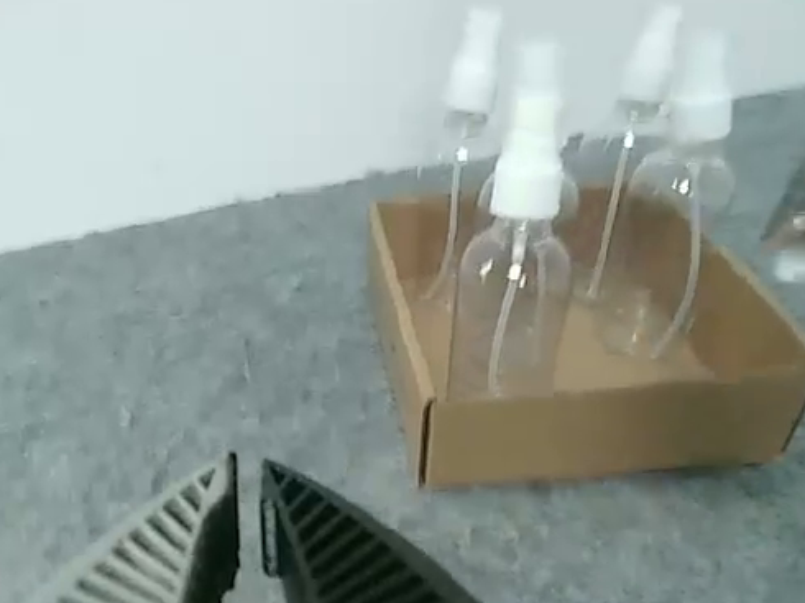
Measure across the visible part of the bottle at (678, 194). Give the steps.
Real size ≈ 15.8 cm
Endpoints: (627, 354), (725, 49)
Size in pixels = √((725 - 627)² + (354 - 49)²) = 320 px
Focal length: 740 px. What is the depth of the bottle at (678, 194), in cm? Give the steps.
Depth = focal length · real size / size in pixels = 740 · 15.8 / 320 = 36.5 cm
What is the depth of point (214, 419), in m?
0.379
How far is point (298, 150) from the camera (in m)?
0.583
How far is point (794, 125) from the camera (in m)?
0.584
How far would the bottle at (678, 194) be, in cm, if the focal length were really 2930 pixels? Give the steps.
Depth = focal length · real size / size in pixels = 2930 · 15.8 / 320 = 144.7 cm
